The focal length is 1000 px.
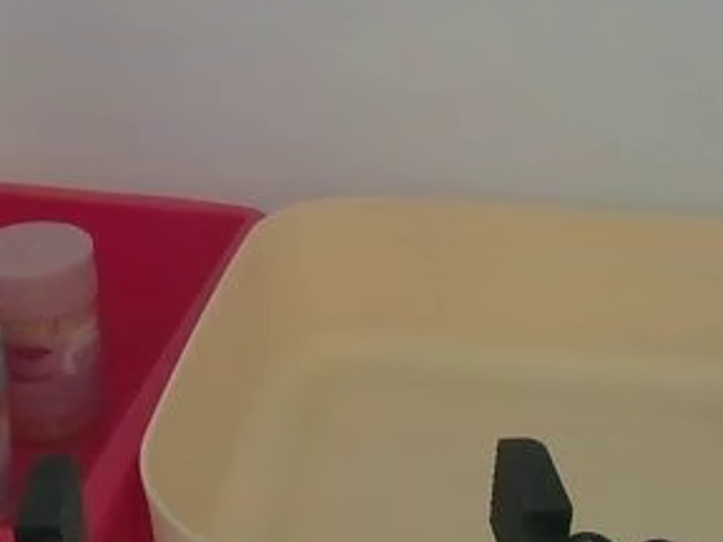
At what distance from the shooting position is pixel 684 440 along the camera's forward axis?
1.449 feet

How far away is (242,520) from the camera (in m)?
0.38

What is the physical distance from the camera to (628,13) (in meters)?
0.48

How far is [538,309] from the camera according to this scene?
48.1 centimetres

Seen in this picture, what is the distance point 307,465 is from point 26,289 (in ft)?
0.44

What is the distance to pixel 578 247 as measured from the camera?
1.543 ft

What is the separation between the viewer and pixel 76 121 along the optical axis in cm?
53.0

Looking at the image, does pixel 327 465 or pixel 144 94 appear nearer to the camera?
pixel 327 465

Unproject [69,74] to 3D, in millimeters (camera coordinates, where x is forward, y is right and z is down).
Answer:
(518, -158, -106)

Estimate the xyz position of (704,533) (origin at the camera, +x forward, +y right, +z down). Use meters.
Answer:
(0.389, 0.127, 0.098)

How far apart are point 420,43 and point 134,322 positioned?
0.20 meters

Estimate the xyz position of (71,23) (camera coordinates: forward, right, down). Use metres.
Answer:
(0.506, -0.153, -0.131)

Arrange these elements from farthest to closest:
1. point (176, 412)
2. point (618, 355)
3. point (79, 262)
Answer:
point (618, 355) → point (79, 262) → point (176, 412)

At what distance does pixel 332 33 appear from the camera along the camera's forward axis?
0.50 m

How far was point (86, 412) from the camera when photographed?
0.41 metres

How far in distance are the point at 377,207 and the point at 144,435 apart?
19.9 centimetres

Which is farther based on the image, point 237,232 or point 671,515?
point 237,232

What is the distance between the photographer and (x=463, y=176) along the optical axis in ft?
1.72

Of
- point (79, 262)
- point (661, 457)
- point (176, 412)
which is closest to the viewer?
point (176, 412)

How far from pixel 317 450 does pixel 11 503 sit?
12.8 centimetres

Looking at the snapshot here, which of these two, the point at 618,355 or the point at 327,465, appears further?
the point at 618,355

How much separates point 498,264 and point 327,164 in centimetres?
11.1

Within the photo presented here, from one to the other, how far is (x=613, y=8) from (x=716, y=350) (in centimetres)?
16.7
